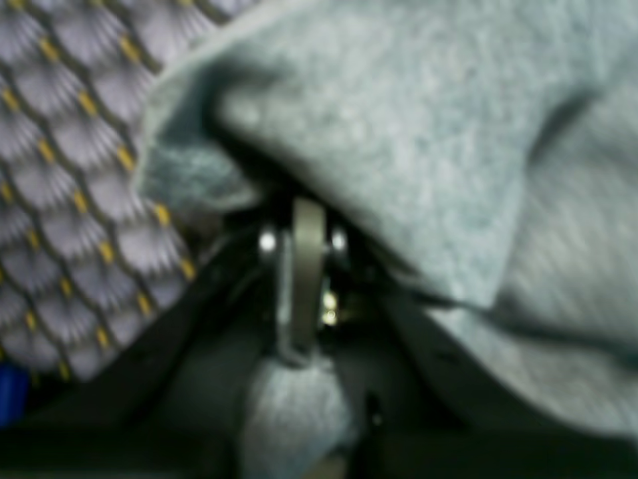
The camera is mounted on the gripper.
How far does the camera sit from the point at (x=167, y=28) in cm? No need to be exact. 10 cm
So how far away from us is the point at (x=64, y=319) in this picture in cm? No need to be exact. 12 cm
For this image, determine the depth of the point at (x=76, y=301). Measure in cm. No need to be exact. 12 cm
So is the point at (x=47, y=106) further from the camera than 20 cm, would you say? no
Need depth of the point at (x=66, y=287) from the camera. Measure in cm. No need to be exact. 12 cm
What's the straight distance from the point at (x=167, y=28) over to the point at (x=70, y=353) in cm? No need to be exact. 12 cm
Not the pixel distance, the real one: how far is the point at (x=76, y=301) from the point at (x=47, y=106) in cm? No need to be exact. 7 cm
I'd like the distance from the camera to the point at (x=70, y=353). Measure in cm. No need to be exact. 13 cm
